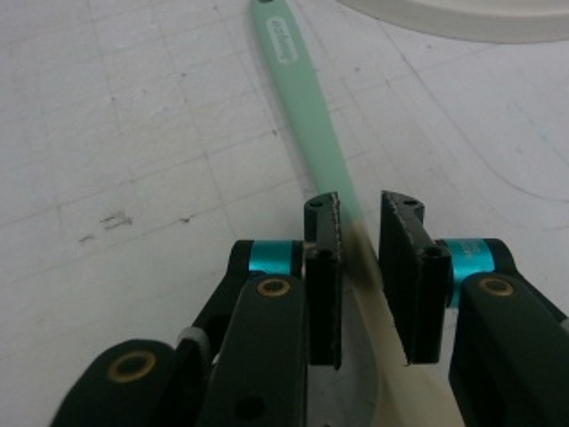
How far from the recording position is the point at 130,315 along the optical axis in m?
0.11

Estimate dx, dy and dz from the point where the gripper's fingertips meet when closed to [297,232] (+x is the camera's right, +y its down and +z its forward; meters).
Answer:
(-0.015, -0.001, 0.002)

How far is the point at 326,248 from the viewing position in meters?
0.07

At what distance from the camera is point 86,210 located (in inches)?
4.84

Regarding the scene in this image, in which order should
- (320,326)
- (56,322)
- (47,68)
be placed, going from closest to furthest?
(320,326) < (56,322) < (47,68)

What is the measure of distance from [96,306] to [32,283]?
0.02m

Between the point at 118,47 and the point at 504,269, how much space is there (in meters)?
0.15

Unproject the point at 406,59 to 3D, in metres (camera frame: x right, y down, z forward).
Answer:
(0.045, -0.057, 0.139)

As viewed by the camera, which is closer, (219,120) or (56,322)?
(56,322)

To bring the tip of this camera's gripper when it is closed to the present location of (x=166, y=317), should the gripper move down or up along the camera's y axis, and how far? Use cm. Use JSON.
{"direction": "down", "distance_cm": 2.1}

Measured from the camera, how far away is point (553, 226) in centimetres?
10.7

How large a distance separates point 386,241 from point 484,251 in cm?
2.2

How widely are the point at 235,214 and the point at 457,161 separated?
7.2 centimetres

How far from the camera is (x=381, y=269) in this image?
92mm

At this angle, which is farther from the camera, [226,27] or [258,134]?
[226,27]

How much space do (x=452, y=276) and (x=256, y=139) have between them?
8.0cm

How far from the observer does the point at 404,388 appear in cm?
8.2

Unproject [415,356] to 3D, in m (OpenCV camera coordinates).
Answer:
(0.025, 0.028, 0.073)

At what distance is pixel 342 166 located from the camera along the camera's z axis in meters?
0.12

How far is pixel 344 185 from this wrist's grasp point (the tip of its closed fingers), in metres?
0.02

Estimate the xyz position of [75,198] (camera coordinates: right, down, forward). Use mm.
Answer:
(-64, -5, 125)

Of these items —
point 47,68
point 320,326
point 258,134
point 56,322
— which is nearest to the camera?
point 320,326

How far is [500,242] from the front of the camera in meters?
0.07

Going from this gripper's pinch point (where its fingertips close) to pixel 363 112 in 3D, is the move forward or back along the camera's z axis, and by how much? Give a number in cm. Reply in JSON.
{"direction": "forward", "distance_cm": 1.9}

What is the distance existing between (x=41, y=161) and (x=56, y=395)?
2.88 inches

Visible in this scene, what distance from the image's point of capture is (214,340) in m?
0.07

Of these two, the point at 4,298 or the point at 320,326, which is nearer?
the point at 320,326
